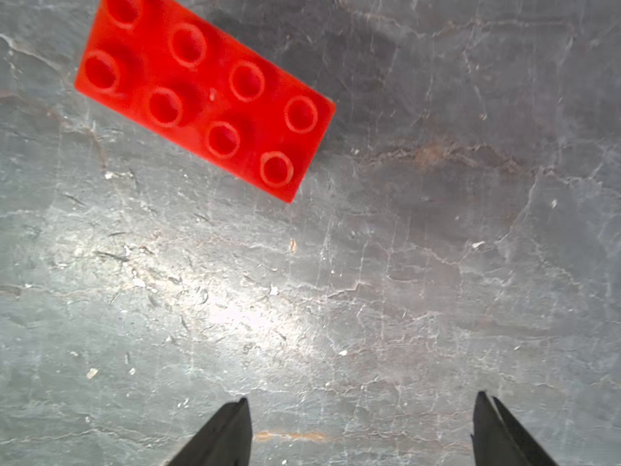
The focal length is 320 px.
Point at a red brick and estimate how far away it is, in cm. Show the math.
Location: (207, 83)
Edges: (171, 141), (228, 35)
Apparent span = sqrt((228 - 171)**2 + (141 - 35)**2) = 120 px
Real span ~ 3.2 cm
Distance = focal length * real span / apparent span = 320 * 3.2 / 120 = 8.5 cm
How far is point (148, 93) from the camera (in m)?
0.087
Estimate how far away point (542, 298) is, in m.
0.196
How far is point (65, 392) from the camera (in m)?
0.167
